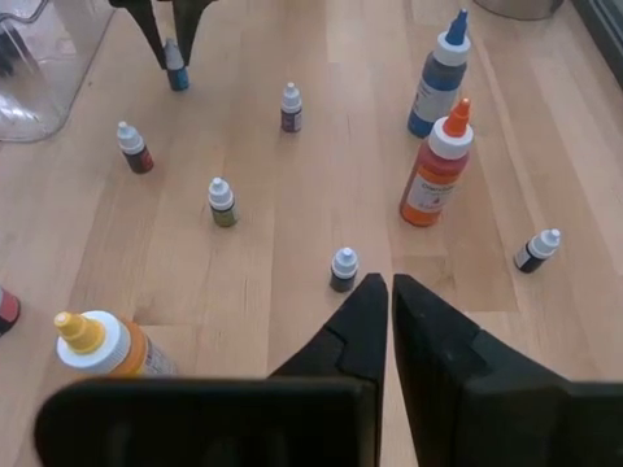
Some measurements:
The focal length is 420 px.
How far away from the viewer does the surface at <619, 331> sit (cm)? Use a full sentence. In this image, the depth of the surface at <619, 331> is roughly 30.0 cm.
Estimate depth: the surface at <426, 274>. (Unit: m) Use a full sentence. The surface at <426, 274> lies at roughly 0.324 m from the camera.
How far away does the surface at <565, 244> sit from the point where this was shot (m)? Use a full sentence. The depth of the surface at <565, 244> is 0.340 m.
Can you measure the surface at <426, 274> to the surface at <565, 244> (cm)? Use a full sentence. The straight-line distance between the surface at <426, 274> and the surface at <565, 244> is 12.8 cm.
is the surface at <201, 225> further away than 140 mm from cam yes
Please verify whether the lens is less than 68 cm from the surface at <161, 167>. yes
